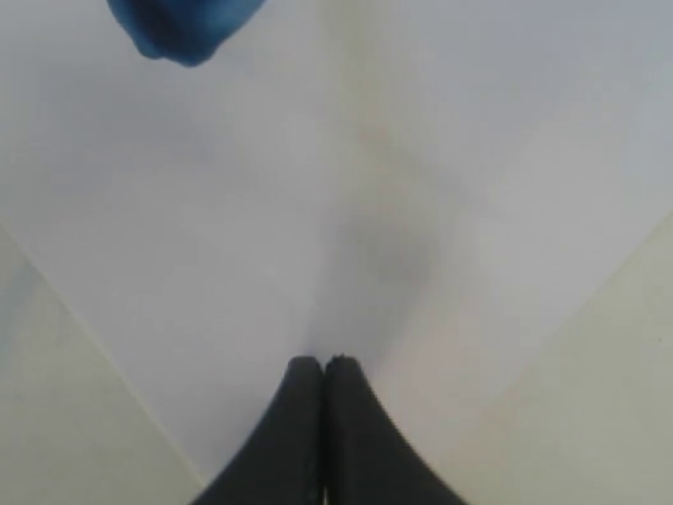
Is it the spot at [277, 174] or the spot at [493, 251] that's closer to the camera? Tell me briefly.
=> The spot at [277, 174] is the nearer one.
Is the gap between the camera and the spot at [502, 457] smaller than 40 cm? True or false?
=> True.
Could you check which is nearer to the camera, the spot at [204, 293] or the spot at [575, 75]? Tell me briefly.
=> Going with the spot at [204, 293].
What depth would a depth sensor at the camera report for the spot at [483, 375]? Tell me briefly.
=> Maybe 15.1 cm.
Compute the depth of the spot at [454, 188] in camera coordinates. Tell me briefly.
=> Estimated at 15.5 cm.
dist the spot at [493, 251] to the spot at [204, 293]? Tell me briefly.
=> Straight line: 7.3 cm.
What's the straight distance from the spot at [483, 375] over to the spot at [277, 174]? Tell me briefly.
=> It comes to 6.8 cm.
